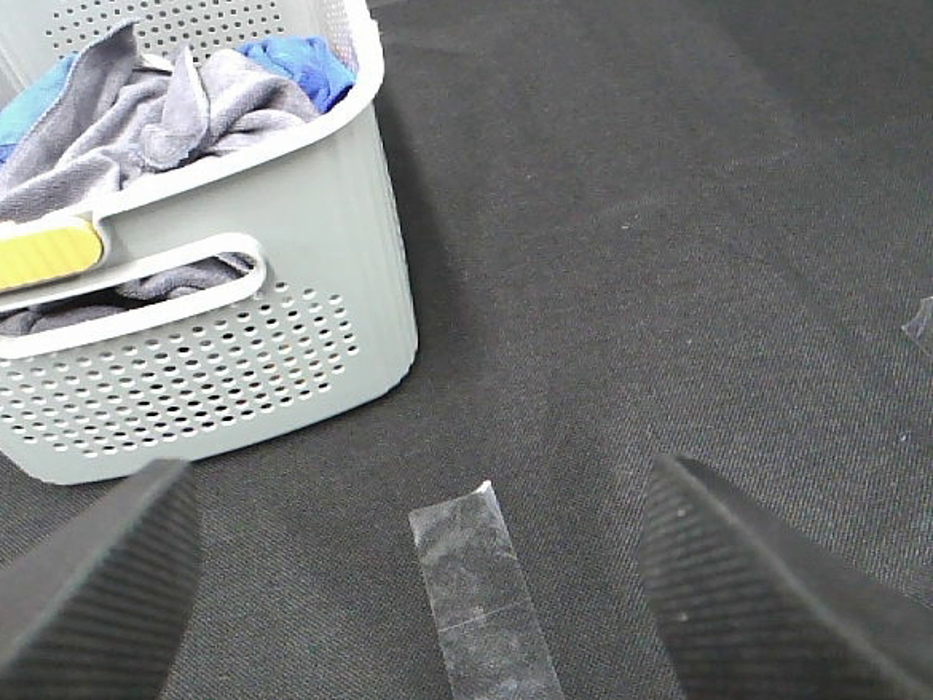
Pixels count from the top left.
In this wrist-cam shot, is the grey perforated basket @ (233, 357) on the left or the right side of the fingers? Left.
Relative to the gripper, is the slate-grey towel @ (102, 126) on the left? Yes.
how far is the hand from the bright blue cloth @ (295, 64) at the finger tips 43.4 centimeters.
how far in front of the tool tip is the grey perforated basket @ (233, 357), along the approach 22.8 centimeters.
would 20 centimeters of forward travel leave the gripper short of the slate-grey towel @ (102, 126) Yes.
